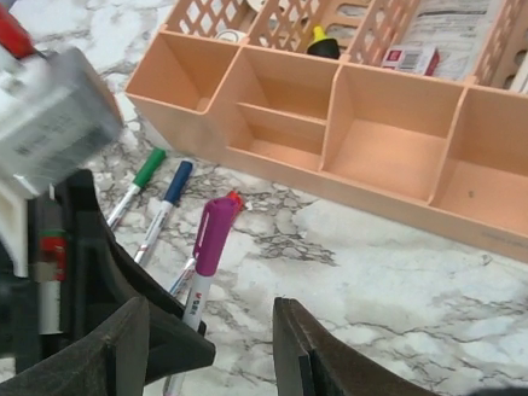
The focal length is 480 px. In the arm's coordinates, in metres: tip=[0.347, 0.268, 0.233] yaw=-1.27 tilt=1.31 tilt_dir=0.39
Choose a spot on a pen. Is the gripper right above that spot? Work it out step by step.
Pen: pixel (219, 215)
Spot straight below the gripper: (322, 389)
Offset right in the picture ≈ -0.016 m
Offset up in the picture ≈ 0.062 m
Picture right, in the arm's axes = (cos(yaw), sin(yaw)) = (cos(-1.27), sin(-1.27)) = (0.296, -0.955)
Picture up, in the arm's axes = (-sin(yaw), cos(yaw)) = (0.955, 0.296)
Move = offset right · picture right + offset up · picture up = -0.016 · (0.296, -0.955) + 0.062 · (0.955, 0.296) = (0.054, 0.034) m
Target = tip + move = (0.347, 0.268) + (0.054, 0.034) = (0.401, 0.302) m
Distance to move = √(0.054² + 0.034²) = 0.064 m
Lined up (within 0.02 m)? 0.064 ≥ 0.02, so no
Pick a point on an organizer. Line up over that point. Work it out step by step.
Organizer: pixel (474, 162)
Spot straight below the gripper: (322, 389)
Offset right in the picture ≈ 0.127 m
Offset up in the picture ≈ 0.151 m
Picture right, in the arm's axes = (cos(yaw), sin(yaw)) = (cos(-1.27), sin(-1.27)) = (0.296, -0.955)
Picture up, in the arm's axes = (-sin(yaw), cos(yaw)) = (0.955, 0.296)
Move = offset right · picture right + offset up · picture up = 0.127 · (0.296, -0.955) + 0.151 · (0.955, 0.296) = (0.182, -0.077) m
Target = tip + move = (0.347, 0.268) + (0.182, -0.077) = (0.529, 0.191) m
Distance to move = √(0.182² + (-0.077)²) = 0.198 m
Lined up already (within 0.02 m)? 0.198 ≥ 0.02, so no
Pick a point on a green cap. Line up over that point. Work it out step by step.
Green cap: pixel (156, 156)
Spot straight below the gripper: (322, 389)
Offset right in the picture ≈ -0.133 m
Offset up in the picture ≈ 0.218 m
Picture right, in the arm's axes = (cos(yaw), sin(yaw)) = (cos(-1.27), sin(-1.27)) = (0.296, -0.955)
Picture up, in the arm's axes = (-sin(yaw), cos(yaw)) = (0.955, 0.296)
Move = offset right · picture right + offset up · picture up = -0.133 · (0.296, -0.955) + 0.218 · (0.955, 0.296) = (0.169, 0.192) m
Target = tip + move = (0.347, 0.268) + (0.169, 0.192) = (0.516, 0.460) m
Distance to move = √(0.169² + 0.192²) = 0.256 m
Lined up already (within 0.02 m)? 0.256 ≥ 0.02, so no
